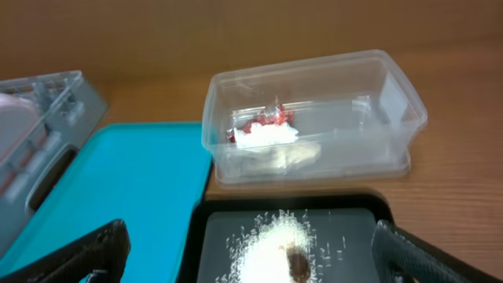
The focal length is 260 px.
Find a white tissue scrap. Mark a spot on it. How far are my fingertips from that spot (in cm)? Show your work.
Where the fingertips would meet: pixel (248, 234), depth ≈ 9.5 cm
White tissue scrap: pixel (268, 134), depth ≈ 44.6 cm
Forward = object depth − fingertip depth = 44.6 − 9.5 = 35.1 cm
Right of the fingertips ≈ 3.3 cm
Down from the fingertips ≈ -4.5 cm
Distance = √(forward² + right² + down²) = √(35.1² + 3.3² + (-4.5)²) = 35.5 cm
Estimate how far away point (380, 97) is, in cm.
46.5
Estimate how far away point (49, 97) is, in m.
0.657
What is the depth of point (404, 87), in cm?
38.2
